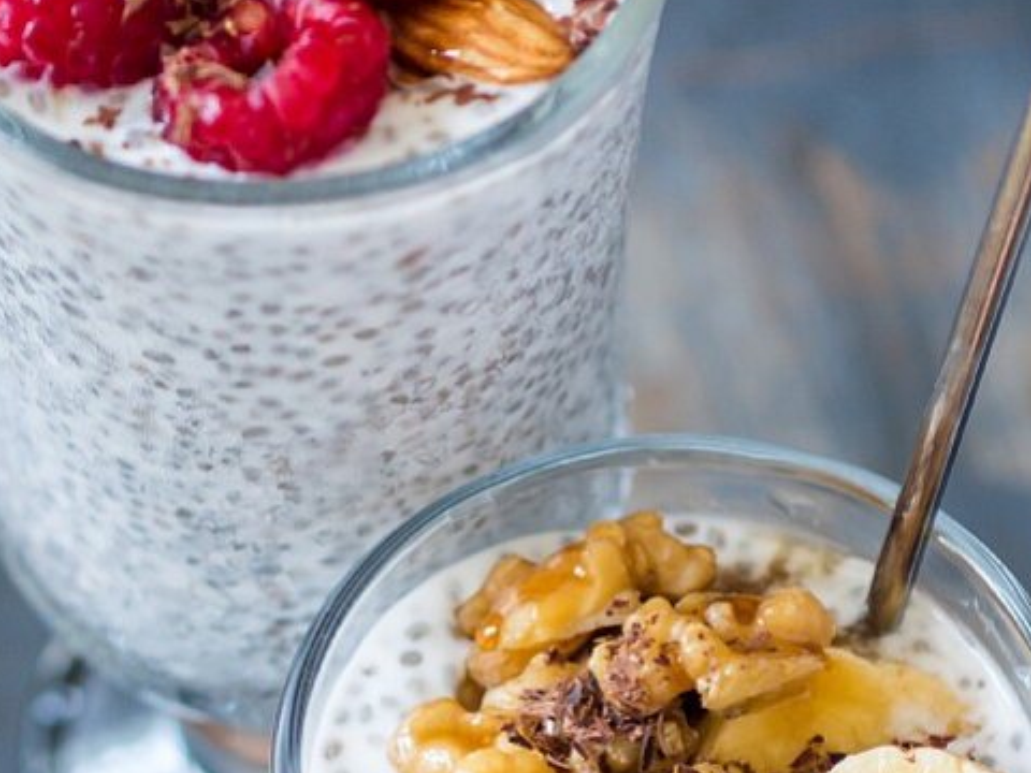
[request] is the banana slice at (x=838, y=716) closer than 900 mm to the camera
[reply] yes
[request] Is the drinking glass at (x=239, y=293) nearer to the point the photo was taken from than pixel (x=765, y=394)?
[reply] yes
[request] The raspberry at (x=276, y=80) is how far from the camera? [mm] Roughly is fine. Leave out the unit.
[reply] 435
